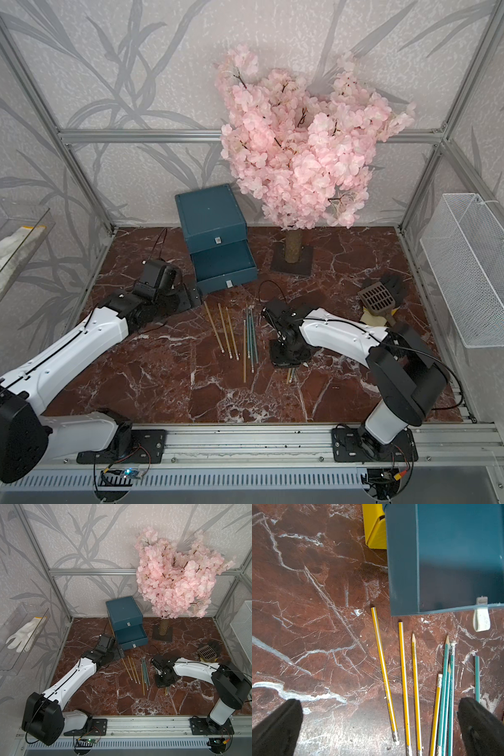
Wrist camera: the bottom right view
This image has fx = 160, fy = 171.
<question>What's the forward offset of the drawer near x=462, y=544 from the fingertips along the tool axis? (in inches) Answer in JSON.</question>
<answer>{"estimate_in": 6.4}</answer>
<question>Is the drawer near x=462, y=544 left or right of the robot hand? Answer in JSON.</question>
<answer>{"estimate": "right"}</answer>
